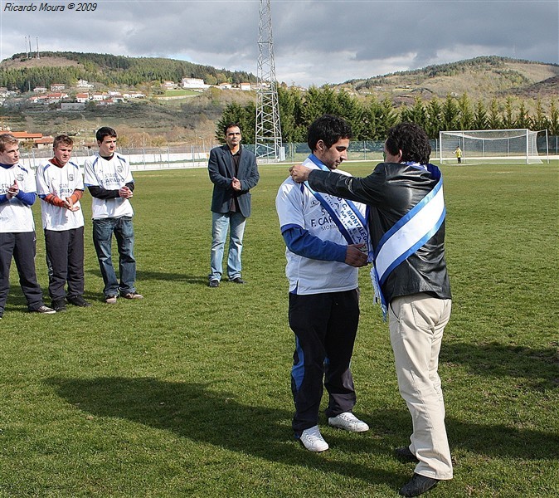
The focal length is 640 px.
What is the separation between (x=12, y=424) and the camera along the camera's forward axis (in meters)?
4.51

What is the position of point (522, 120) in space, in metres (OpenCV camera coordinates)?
(27.13, -14.33, 71.50)

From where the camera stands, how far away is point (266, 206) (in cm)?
1977

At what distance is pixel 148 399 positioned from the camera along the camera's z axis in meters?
4.92

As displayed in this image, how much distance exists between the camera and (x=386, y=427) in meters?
4.32

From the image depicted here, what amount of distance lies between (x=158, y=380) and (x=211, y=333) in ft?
4.60

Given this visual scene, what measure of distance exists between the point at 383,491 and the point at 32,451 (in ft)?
7.28

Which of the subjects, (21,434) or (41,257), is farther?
(41,257)

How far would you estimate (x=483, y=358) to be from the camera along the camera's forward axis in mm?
5625

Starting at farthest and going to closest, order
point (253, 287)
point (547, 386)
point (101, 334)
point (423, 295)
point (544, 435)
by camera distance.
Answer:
point (253, 287) > point (101, 334) > point (547, 386) > point (544, 435) > point (423, 295)

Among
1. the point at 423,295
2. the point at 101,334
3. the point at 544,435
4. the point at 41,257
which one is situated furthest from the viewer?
the point at 41,257

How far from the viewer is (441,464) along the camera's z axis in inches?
134

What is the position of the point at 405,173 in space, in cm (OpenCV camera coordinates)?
(66, -40, 334)

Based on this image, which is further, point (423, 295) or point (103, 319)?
point (103, 319)

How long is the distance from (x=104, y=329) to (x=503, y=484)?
185 inches

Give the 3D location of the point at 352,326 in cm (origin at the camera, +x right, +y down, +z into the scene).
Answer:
(47, 50, 416)

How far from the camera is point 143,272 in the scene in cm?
1015

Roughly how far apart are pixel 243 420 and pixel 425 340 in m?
1.66

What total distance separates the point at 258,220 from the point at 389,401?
1175cm

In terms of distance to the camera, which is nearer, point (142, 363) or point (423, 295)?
point (423, 295)

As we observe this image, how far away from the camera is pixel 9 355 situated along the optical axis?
20.2 feet

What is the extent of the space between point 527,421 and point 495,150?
4912cm

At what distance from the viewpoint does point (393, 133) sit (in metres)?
3.45
